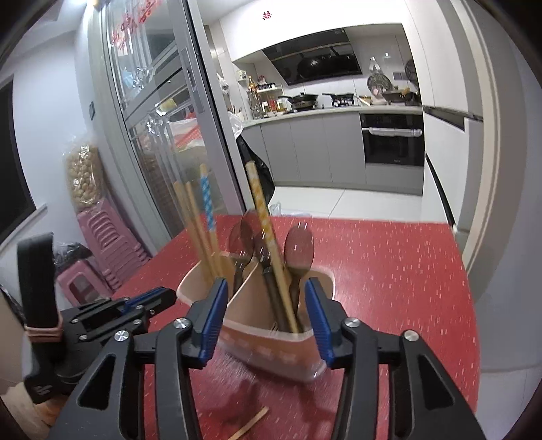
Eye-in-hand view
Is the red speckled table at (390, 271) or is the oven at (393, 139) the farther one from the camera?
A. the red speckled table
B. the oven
B
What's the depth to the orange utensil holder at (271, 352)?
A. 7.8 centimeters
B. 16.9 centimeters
B
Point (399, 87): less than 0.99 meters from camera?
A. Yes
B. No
B
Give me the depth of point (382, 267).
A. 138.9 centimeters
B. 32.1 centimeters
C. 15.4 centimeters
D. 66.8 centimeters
B
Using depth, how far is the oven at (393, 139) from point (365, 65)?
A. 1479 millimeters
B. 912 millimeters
B
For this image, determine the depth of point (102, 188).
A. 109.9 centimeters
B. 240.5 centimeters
A
